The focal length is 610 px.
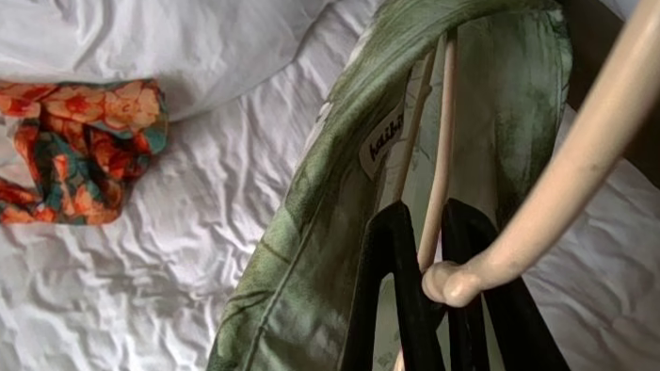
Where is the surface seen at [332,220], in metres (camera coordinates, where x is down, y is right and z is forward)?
(0.010, 0.001, 0.162)

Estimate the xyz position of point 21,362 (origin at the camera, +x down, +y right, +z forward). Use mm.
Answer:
(260, -449, 890)

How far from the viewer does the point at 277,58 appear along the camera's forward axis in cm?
116.9

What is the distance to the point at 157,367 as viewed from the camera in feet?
2.84

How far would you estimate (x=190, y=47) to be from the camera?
1.07 metres

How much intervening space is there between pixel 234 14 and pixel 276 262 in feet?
3.26

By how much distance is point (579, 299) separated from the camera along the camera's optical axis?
0.83 m

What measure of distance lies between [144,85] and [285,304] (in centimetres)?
95.4

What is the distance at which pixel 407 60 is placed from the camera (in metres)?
0.17

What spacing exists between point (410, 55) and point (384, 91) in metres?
0.01

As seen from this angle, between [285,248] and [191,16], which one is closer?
[285,248]

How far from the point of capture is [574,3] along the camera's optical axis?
1.70 metres

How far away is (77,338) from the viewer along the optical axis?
907 millimetres

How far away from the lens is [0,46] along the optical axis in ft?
3.41

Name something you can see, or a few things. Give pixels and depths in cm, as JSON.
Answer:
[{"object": "orange patterned garment", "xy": [30, 150], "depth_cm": 97.5}]

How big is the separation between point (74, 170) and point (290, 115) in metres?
0.37

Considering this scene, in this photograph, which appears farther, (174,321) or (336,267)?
(174,321)

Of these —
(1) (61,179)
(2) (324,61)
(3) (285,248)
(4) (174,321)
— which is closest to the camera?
(3) (285,248)
